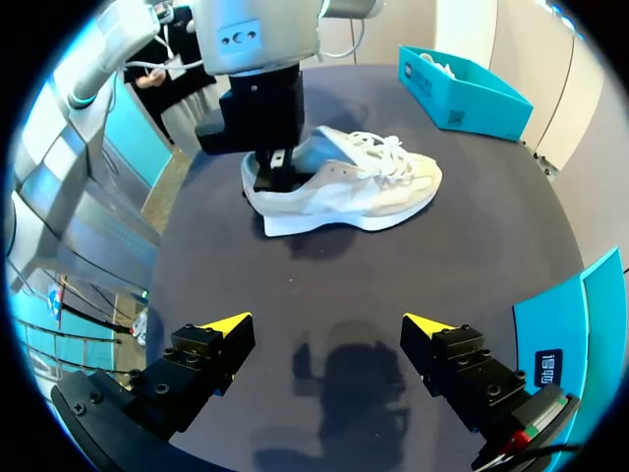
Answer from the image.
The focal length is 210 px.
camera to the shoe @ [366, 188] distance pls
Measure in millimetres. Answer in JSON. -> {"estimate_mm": 244}
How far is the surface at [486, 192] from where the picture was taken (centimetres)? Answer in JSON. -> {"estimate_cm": 30}
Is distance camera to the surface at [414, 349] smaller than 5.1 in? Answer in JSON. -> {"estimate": true}
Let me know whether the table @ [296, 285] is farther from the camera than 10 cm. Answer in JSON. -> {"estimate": true}
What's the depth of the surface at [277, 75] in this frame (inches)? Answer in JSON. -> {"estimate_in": 5}
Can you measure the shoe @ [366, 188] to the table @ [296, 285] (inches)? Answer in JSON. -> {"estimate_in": 6}
